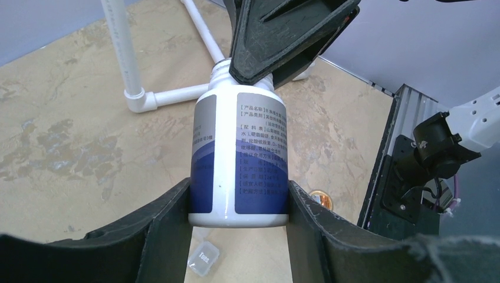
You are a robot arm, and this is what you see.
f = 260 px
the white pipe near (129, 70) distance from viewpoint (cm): 39
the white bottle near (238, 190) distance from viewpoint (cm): 11
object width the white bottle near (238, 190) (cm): 5
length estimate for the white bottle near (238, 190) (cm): 7
